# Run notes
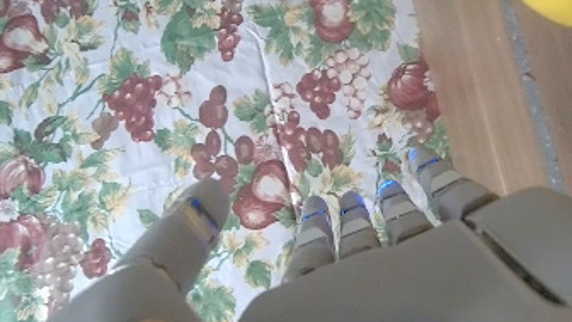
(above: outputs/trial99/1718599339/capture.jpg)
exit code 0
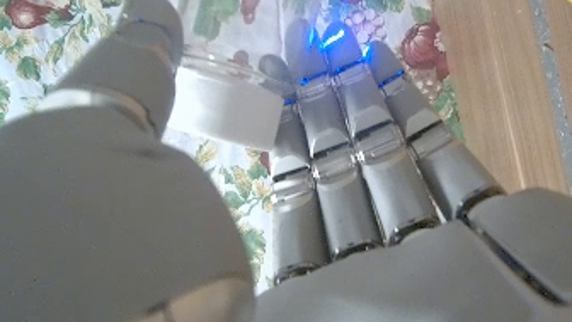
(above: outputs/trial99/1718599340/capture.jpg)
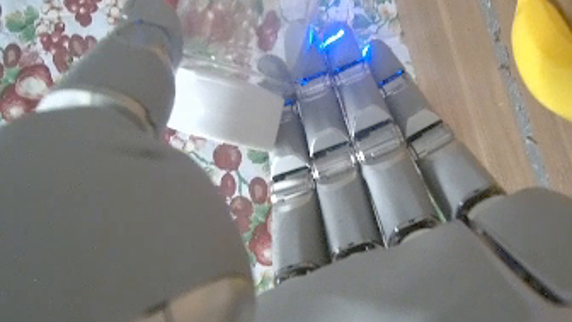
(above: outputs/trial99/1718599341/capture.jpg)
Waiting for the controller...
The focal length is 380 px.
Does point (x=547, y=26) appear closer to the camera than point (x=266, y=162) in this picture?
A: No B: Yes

B

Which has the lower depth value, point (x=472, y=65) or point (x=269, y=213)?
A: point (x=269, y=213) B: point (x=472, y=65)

B

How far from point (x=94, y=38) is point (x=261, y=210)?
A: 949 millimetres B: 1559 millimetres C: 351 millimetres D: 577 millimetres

C

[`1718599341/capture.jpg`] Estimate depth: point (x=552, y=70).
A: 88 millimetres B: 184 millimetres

B

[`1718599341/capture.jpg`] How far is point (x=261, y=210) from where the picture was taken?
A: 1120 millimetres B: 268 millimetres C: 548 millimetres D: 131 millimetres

C

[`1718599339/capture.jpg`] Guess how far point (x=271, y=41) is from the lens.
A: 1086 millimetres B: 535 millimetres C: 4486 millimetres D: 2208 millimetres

B

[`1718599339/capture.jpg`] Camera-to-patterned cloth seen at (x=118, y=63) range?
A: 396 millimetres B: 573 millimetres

B

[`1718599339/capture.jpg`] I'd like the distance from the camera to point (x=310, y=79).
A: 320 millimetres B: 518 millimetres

B

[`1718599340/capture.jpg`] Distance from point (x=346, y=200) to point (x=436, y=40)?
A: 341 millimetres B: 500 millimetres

B

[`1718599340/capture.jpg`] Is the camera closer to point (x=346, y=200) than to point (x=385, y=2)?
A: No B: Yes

B

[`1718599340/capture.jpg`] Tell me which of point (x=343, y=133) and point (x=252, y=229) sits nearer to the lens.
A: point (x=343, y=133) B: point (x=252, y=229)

A

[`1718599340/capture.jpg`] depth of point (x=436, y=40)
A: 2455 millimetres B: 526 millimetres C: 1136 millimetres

B

